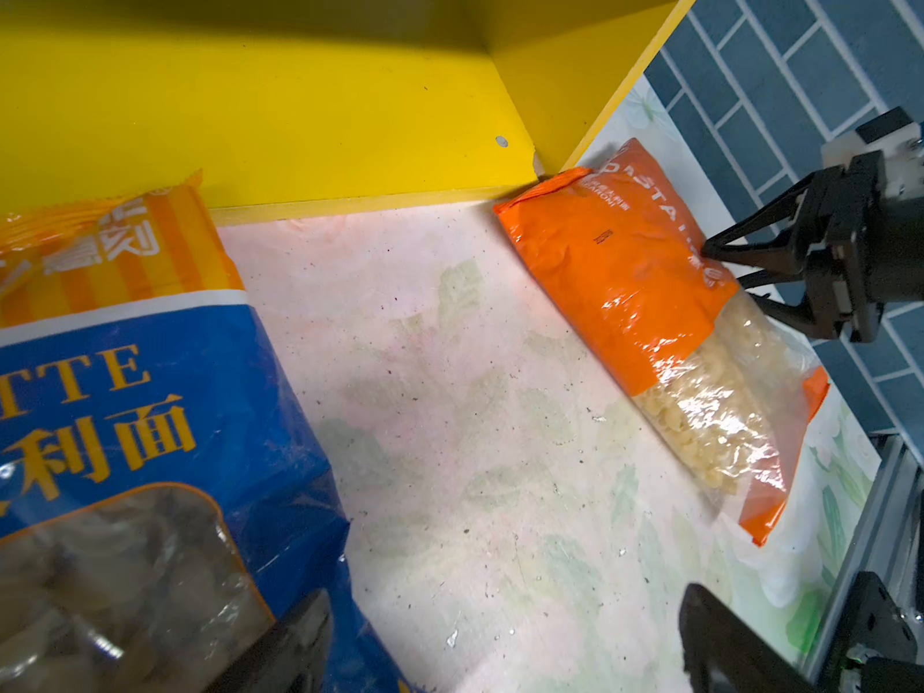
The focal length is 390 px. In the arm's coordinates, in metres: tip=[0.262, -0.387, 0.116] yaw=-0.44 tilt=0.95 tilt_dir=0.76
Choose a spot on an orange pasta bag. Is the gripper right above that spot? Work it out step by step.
Orange pasta bag: pixel (727, 386)
Spot straight below the gripper: (395, 579)
Gap right in the picture ≈ 0.205 m
Gap up in the picture ≈ 0.109 m
Picture right, in the arm's axes = (cos(yaw), sin(yaw)) = (cos(-0.44), sin(-0.44)) = (0.905, -0.426)
Picture up, in the arm's axes = (-sin(yaw), cos(yaw)) = (0.426, 0.905)
Move = gap right × picture right + gap up × picture up = 0.205 × (0.905, -0.426) + 0.109 × (0.426, 0.905) = (0.232, 0.011) m
New position = tip + move = (0.262, -0.387) + (0.232, 0.011) = (0.494, -0.376) m
Distance to move = √(0.232² + 0.011²) = 0.232 m
Lined up (within 0.02 m)? 0.232 ≥ 0.02, so no
